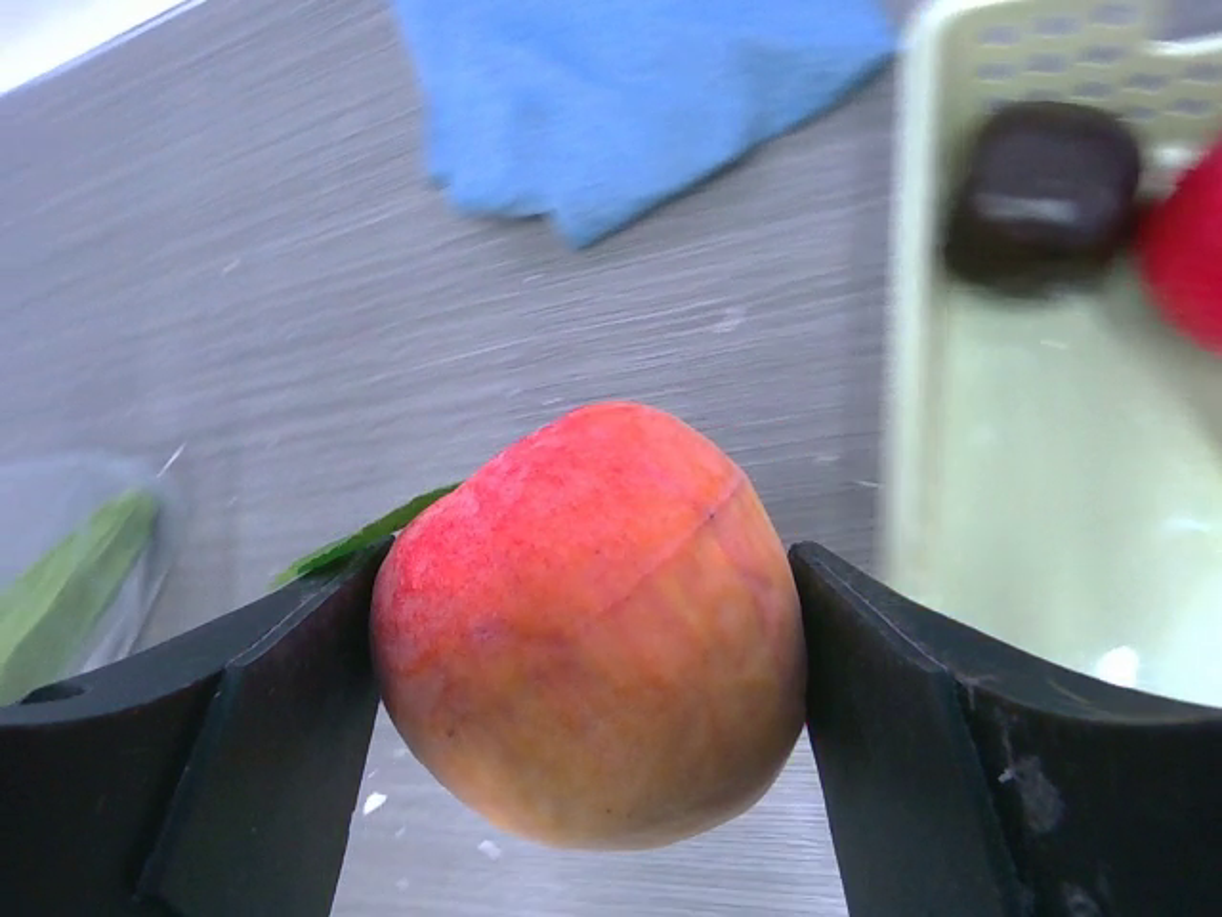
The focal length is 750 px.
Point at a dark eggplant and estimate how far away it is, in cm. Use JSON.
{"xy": [1045, 186], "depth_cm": 22.1}
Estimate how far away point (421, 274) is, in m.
0.39
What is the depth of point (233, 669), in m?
0.09
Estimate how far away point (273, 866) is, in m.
0.09
